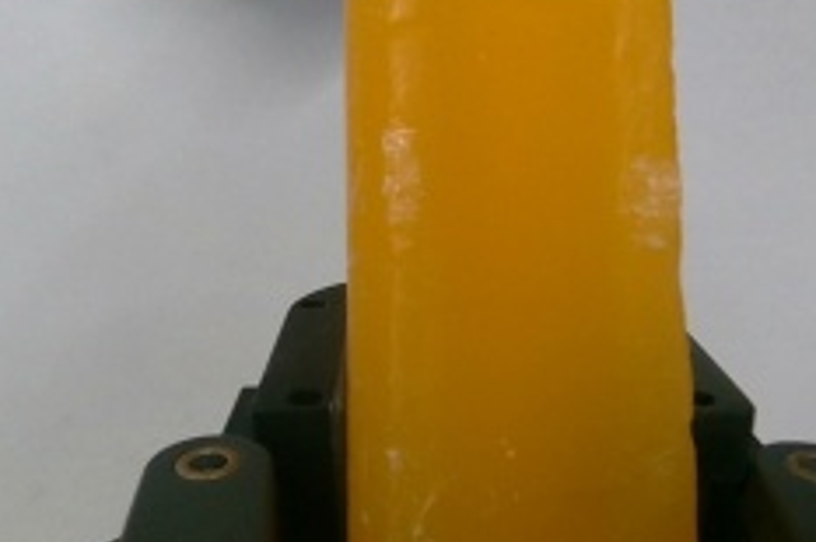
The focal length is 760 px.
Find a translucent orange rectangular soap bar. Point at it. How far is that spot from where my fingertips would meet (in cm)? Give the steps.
Where the fingertips would meet: pixel (454, 334), depth ≈ 10.8 cm
Translucent orange rectangular soap bar: pixel (520, 393), depth ≈ 7.4 cm
Ahead = object depth - fingertip depth = 7.4 - 10.8 = -3.4 cm
Right of the fingertips ≈ 0.5 cm
Down from the fingertips ≈ 0.7 cm
Total distance = √(ahead² + right² + down²) = √((-3.4)² + 0.5² + 0.7²) = 3.5 cm
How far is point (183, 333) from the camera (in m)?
0.210
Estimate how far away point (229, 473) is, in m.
0.076
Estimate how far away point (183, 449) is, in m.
0.079
